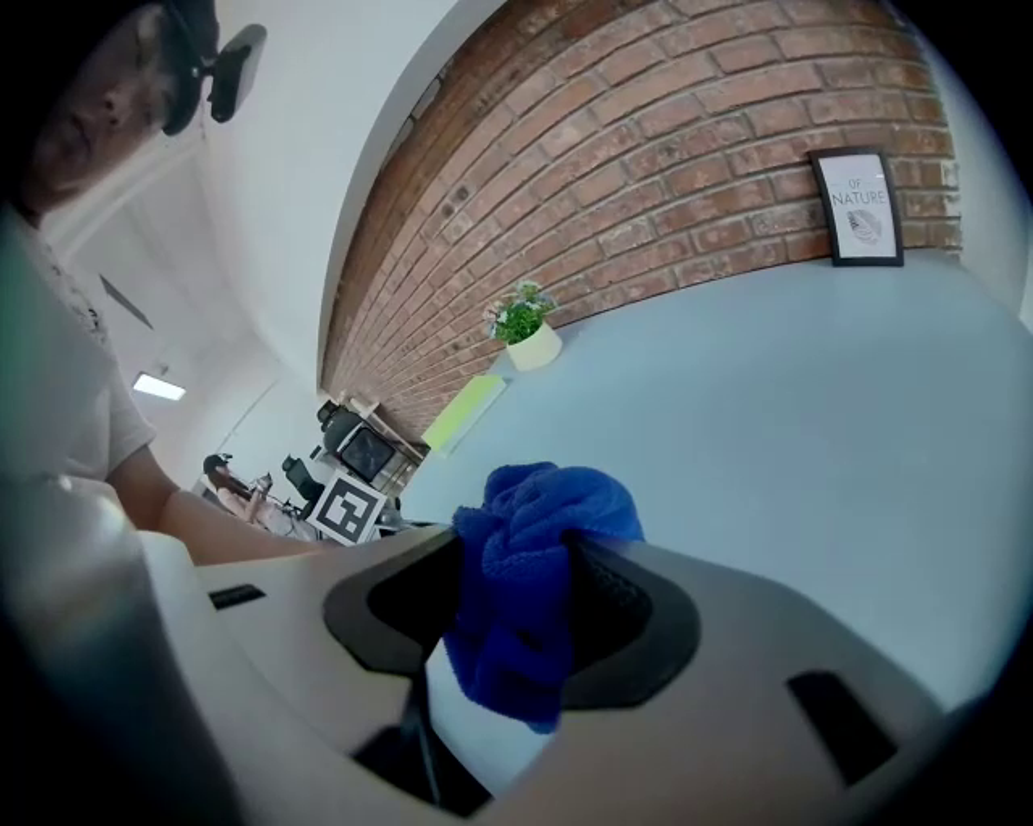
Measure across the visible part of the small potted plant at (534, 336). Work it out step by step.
Physical size ≈ 17.4 cm
Opposite edges: (505, 296), (551, 358)
Size in the image = √((551 − 505)² + (358 − 296)²) = 77 px
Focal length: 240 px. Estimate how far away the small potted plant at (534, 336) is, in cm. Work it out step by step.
Depth = focal length × physical size / size in the image = 240 × 17.4 / 77 = 54.2 cm
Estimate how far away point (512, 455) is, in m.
0.414
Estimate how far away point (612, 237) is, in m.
0.435
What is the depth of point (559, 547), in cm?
7.7
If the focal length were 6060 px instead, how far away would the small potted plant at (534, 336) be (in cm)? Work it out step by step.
Depth = focal length × physical size / size in the image = 6060 × 17.4 / 77 = 1369.4 cm
